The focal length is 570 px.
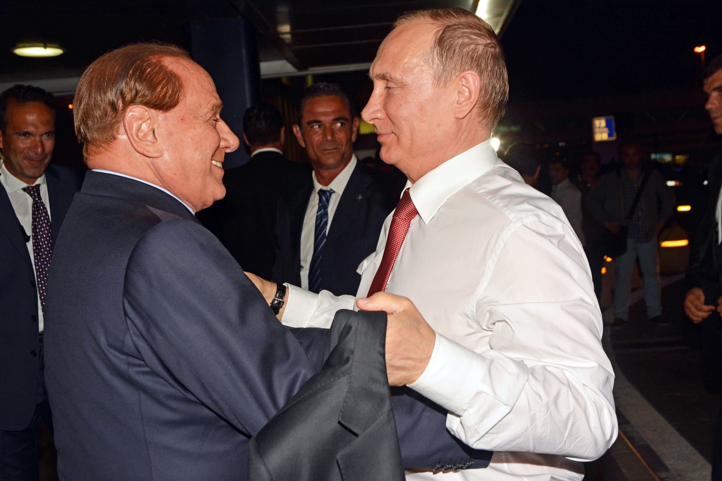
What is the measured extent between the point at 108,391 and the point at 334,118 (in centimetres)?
260

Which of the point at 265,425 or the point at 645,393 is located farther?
the point at 645,393

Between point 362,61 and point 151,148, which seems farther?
point 362,61

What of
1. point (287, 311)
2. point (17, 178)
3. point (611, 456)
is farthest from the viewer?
point (611, 456)

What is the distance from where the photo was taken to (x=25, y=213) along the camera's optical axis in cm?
300

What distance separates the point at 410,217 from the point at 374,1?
3.69 meters

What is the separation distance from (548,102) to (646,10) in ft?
28.0

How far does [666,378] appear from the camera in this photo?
4934 millimetres

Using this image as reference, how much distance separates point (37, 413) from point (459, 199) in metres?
2.40

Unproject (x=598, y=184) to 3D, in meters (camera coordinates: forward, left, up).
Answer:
(6.57, -2.72, 0.65)

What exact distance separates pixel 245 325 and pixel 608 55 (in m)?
26.9

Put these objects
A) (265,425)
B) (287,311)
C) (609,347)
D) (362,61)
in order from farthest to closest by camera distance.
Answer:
(362,61), (609,347), (287,311), (265,425)

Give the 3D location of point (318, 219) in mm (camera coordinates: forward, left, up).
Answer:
(3279, 241, 119)

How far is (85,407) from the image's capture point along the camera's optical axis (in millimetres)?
1188

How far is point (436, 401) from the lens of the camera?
3.72 feet

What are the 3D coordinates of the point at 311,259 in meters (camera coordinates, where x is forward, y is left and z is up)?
(3.25, 0.28, -0.11)

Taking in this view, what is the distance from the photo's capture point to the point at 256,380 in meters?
1.11

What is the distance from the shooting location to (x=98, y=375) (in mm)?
1167

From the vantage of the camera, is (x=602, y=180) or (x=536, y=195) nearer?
(x=536, y=195)

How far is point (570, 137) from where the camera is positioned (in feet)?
86.7

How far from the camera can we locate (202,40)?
517cm

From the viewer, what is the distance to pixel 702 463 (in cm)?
351

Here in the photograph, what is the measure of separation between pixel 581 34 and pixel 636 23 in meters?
2.47
